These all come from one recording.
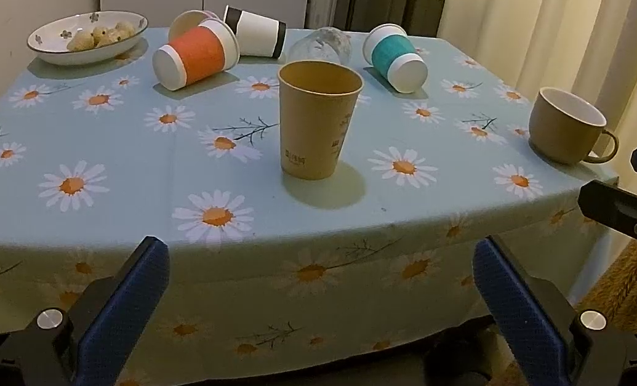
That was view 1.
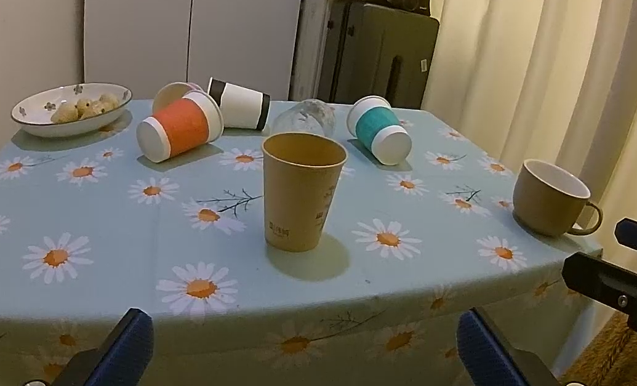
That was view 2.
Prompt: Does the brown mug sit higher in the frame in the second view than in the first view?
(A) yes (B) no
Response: B

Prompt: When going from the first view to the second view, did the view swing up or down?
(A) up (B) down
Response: A

